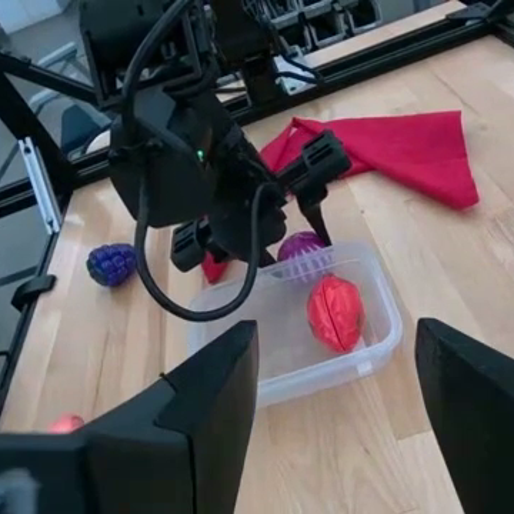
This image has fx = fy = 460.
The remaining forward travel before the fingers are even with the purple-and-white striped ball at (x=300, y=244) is 12.8 inches.
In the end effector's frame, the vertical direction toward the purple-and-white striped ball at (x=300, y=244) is down.
